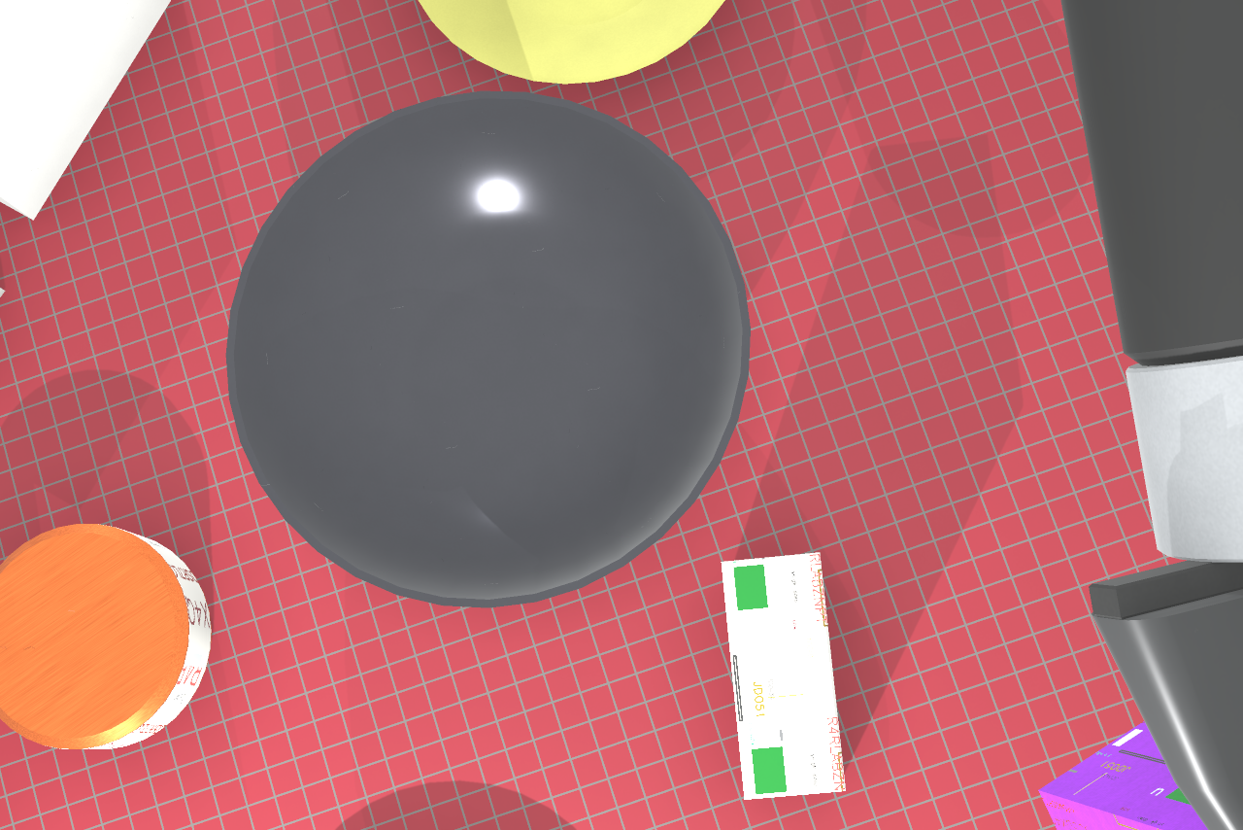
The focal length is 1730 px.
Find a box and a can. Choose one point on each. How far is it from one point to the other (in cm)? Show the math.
Box: at (783, 676), depth: about 58.6 cm
Can: at (98, 638), depth: about 65.0 cm
Gap across the image: about 25.1 cm
Depth gap = 65.0 - 58.6 = 6.4 cm
Distance = sqrt(gap across the image^2 + depth gap^2) = sqrt(25.1^2 + 6.4^2) = 25.9 cm
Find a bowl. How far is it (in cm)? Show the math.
Location: (487, 349)
Opposite edges: (301, 536), (675, 162)
Apparent size = sqrt((675 - 301)^2 + (536 - 162)^2) = 529 px
Real size: about 19.3 cm
Distance from the camera = focal length * real size / apparent size = 1730 * 19.3 / 529 = 63.1 cm
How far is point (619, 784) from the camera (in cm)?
65.7
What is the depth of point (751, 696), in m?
0.586
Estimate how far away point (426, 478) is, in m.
0.679
